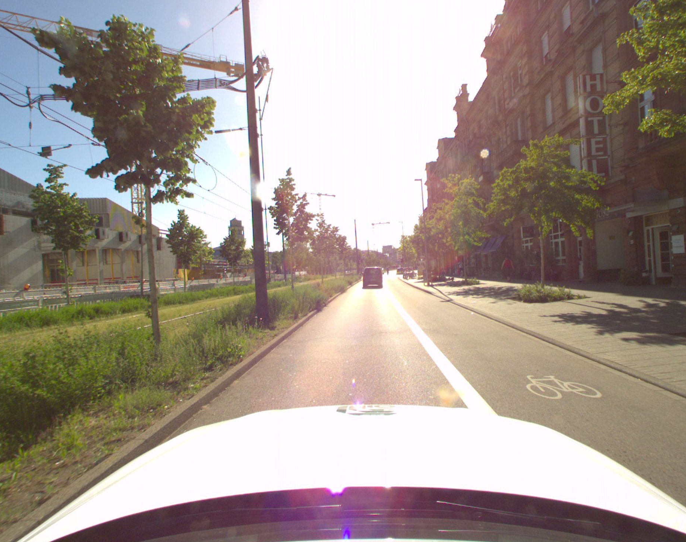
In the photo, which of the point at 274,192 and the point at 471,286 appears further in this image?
the point at 471,286

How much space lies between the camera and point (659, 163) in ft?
41.1

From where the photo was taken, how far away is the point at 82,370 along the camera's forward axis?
14.0 ft

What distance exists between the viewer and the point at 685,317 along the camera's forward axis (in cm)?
601

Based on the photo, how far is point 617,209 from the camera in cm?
1451

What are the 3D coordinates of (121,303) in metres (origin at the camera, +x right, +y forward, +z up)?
(-10.91, 18.45, -1.58)

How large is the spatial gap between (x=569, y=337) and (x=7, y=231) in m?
39.7

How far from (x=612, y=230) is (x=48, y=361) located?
22074 millimetres

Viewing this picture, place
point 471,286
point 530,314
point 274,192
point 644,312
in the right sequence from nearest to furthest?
point 644,312 < point 530,314 < point 274,192 < point 471,286

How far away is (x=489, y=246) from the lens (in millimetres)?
31915

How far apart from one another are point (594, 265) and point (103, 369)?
20.7 meters

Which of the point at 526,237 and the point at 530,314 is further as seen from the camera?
the point at 526,237

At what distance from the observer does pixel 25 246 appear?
1260 inches

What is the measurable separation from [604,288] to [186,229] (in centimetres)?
2500

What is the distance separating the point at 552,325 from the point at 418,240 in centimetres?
3363

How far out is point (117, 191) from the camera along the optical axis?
556cm

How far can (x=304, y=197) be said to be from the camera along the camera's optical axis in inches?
626

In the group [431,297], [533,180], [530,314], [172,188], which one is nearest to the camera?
[172,188]

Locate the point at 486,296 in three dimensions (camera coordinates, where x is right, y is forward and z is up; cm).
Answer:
(650, 1592, -112)

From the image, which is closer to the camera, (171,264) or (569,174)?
(569,174)

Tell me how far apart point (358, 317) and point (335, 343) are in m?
4.05

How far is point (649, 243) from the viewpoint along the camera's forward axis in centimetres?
1450

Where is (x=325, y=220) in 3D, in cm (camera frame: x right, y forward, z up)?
(-120, 2592, 359)
